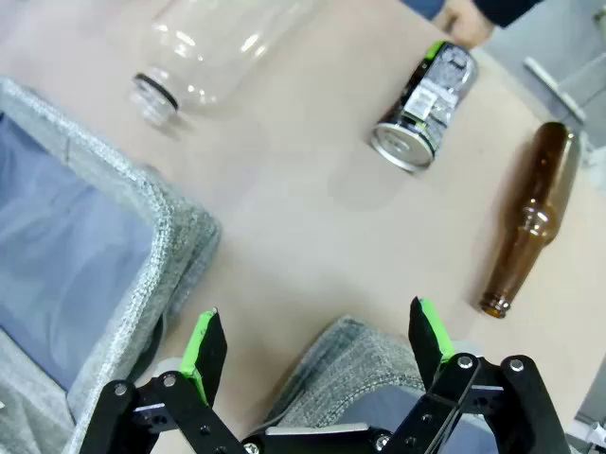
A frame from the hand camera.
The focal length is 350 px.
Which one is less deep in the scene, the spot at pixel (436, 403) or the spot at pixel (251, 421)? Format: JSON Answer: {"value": "spot at pixel (436, 403)"}
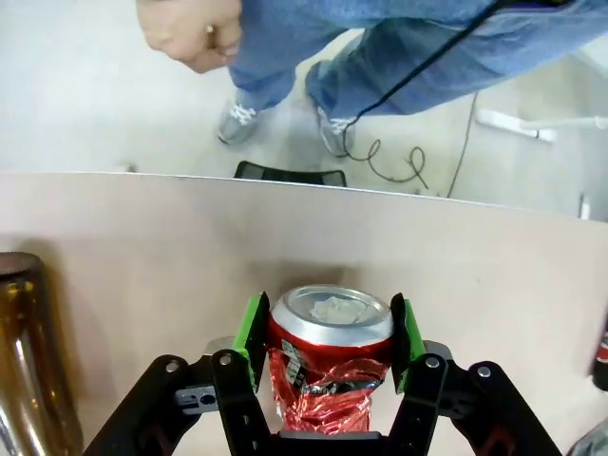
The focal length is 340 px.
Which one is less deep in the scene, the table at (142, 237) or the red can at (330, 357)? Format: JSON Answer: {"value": "red can"}
